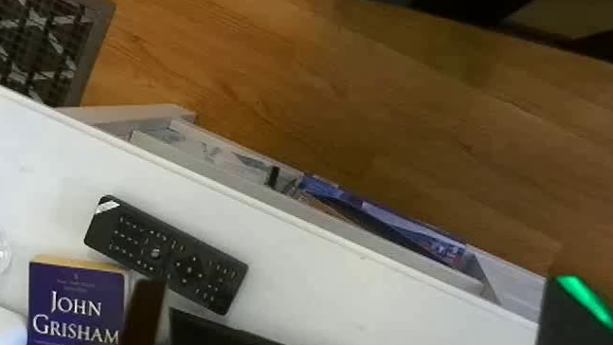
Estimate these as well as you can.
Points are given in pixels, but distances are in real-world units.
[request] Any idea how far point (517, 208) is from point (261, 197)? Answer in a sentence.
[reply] The vector from point (517, 208) to point (261, 197) has a length of 68.3cm.
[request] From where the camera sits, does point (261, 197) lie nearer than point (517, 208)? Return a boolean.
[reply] true
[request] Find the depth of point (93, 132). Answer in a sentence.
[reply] The camera sees point (93, 132) at a depth of 68.5cm.
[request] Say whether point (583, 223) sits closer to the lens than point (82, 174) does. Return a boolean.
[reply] false
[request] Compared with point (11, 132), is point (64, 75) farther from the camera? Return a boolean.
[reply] true
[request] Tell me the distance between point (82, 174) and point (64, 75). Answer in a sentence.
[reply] A string stretched from point (82, 174) to point (64, 75) would measure 75.7cm.
